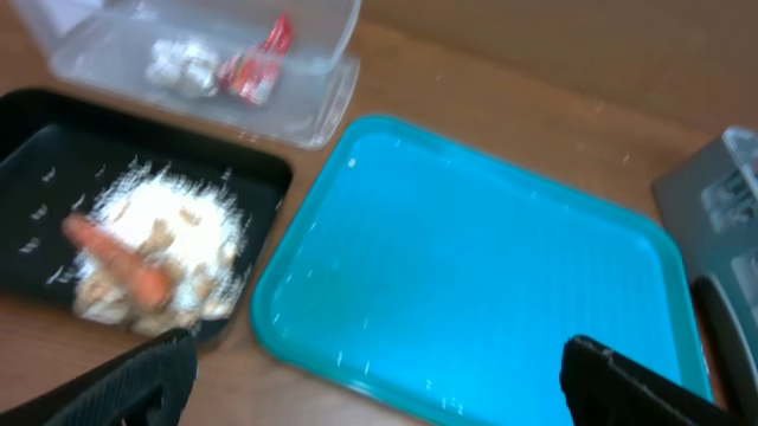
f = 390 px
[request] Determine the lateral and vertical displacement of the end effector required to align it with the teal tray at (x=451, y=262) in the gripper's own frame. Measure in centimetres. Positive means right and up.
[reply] 7.1, -14.0
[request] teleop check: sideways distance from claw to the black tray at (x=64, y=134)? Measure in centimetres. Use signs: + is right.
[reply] -30.9
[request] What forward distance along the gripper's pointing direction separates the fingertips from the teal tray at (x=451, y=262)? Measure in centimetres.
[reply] 25.3
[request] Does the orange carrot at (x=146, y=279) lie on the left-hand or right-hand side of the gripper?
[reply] left
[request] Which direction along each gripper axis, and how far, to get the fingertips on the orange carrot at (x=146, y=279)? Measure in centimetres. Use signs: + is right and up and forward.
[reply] -16.8, -9.2, 15.5
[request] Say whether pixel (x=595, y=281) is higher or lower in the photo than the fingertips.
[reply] higher
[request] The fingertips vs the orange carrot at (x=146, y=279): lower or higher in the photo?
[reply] lower
